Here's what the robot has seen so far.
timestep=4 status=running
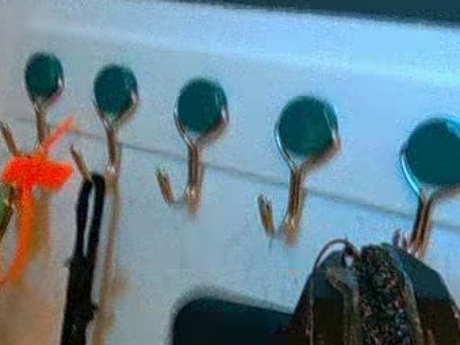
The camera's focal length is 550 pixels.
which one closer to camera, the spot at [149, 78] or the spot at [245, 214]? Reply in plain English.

Going with the spot at [245, 214].

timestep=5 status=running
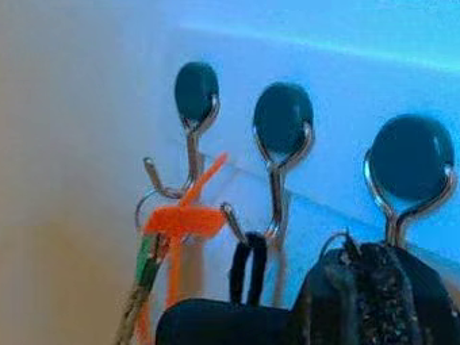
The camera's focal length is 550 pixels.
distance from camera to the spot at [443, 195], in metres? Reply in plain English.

The camera is 0.104m from the spot at [443, 195].

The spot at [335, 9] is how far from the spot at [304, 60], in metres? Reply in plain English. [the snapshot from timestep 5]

Roughly 0.015m.

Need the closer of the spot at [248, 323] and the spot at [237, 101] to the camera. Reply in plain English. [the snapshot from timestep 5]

That's the spot at [248, 323].

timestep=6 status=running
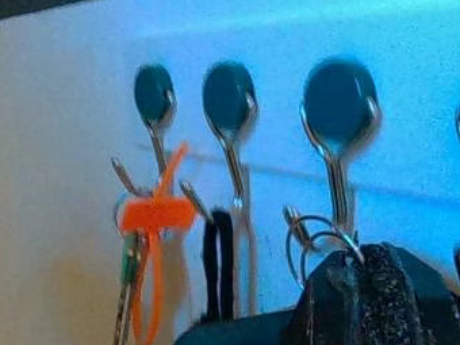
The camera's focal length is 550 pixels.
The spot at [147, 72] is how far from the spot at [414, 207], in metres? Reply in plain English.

Estimated: 0.107m.

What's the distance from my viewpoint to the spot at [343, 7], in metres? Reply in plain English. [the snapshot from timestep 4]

Somewhere near 0.149m.

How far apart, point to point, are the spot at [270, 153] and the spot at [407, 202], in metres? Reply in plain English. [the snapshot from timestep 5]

Around 0.045m.

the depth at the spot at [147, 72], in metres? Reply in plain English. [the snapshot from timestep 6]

Somewhere near 0.184m.

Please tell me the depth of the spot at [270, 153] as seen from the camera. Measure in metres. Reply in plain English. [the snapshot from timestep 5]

It's about 0.144m away.

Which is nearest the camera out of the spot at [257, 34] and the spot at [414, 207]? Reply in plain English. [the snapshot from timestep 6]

The spot at [414, 207] is nearer the lens.

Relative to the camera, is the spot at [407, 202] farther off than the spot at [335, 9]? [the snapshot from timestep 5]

No

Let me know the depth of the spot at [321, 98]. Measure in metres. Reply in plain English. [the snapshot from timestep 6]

Estimated at 0.123m.

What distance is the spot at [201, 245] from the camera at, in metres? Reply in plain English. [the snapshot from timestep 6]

About 0.164m.

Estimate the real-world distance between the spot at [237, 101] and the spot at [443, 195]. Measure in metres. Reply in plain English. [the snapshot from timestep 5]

The distance is about 0.074m.

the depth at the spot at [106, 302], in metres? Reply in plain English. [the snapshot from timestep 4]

0.192m from the camera.

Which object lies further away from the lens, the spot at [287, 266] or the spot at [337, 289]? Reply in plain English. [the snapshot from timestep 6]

That would be the spot at [287, 266].

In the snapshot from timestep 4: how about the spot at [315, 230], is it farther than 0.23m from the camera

No

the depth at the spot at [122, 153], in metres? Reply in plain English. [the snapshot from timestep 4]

Somewhere near 0.191m.

